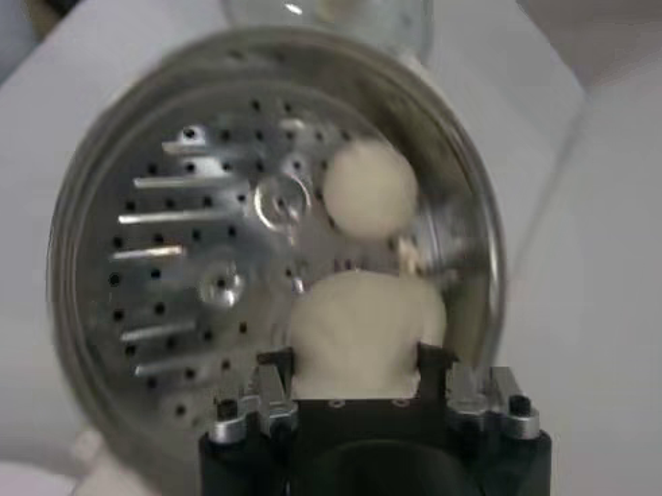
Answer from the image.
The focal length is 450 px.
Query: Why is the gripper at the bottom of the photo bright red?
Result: It isn't red; the gripper is mostly black with some silvery metal parts.
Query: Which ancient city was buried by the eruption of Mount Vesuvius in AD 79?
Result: Pompeii
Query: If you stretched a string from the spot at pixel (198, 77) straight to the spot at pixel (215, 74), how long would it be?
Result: 1.2 centimeters
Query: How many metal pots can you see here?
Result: There is one metal pot.
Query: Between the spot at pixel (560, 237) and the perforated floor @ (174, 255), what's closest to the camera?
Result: the perforated floor @ (174, 255)
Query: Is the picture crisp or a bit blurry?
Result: It's a bit blurry, as if something was moving when it was taken.
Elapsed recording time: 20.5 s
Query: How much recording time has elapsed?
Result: The elapsed recording time is 20.5 seconds.
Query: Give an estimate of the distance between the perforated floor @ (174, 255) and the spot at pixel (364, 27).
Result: 40.5 centimeters
